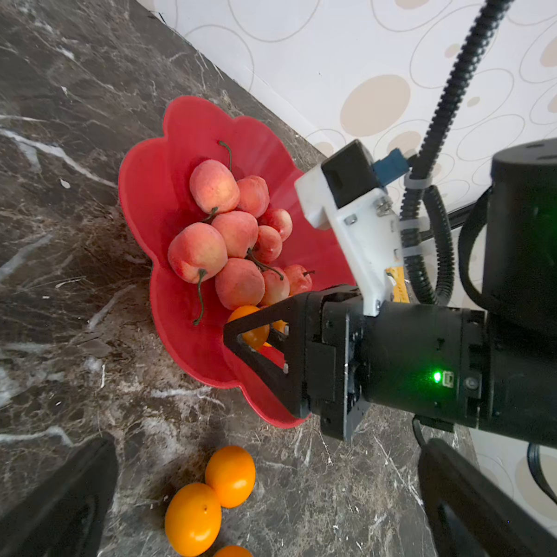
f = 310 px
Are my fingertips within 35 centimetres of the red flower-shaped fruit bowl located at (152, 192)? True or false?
true
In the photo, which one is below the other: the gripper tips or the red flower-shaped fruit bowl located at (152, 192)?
the gripper tips
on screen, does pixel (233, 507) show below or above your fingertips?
below
